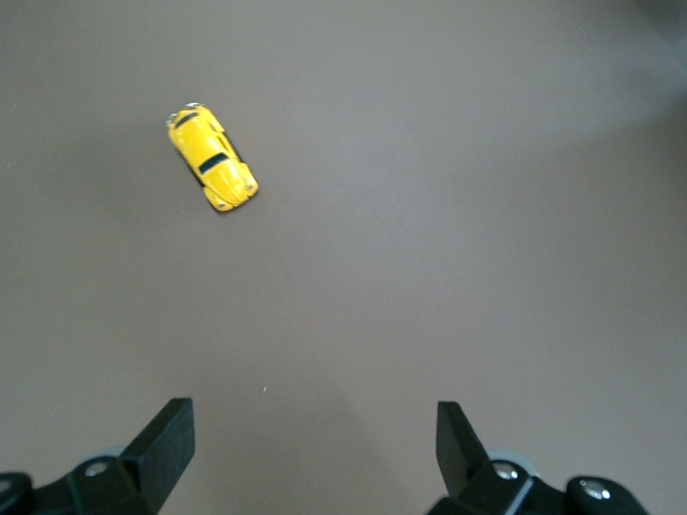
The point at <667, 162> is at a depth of 410mm.
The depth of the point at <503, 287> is 399mm.
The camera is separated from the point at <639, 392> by 391mm.
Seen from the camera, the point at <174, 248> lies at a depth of 403mm.
